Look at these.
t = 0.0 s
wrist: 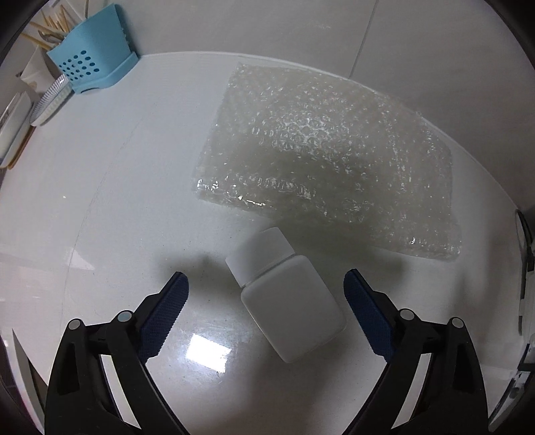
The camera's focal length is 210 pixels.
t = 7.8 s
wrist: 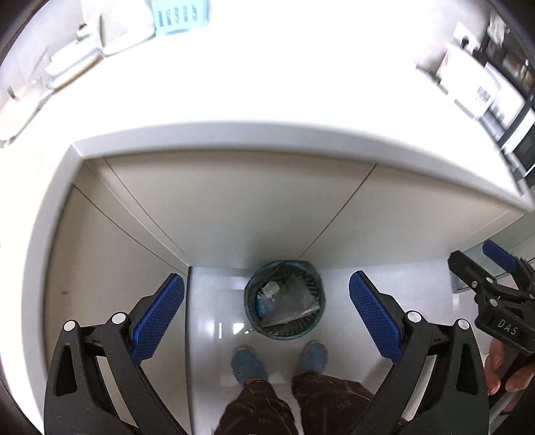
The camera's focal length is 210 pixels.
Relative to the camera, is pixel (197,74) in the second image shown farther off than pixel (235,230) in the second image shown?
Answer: No.
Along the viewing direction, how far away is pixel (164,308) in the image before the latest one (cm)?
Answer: Around 8.1 cm.
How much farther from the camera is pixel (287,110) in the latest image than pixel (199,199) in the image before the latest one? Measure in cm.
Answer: 3.5 cm.
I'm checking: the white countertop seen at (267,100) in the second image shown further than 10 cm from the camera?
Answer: Yes.
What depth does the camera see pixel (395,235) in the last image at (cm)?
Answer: Around 50.7 cm.
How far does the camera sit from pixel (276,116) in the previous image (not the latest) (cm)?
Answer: Around 16.9 cm.
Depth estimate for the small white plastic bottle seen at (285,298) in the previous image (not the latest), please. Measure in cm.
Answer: Around 9.5 cm.
